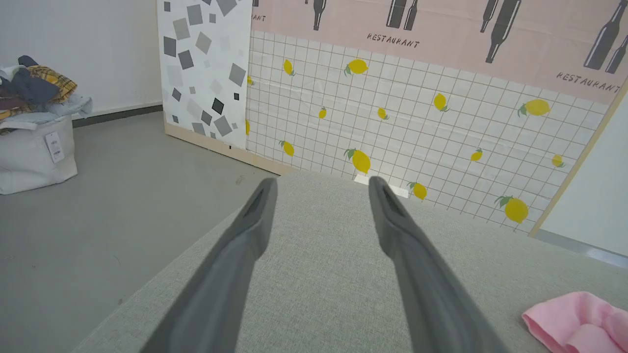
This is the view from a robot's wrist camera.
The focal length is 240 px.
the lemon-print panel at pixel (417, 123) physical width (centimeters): 47.2
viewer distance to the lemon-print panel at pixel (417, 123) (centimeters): 87.4
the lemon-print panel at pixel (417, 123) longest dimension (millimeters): 1239
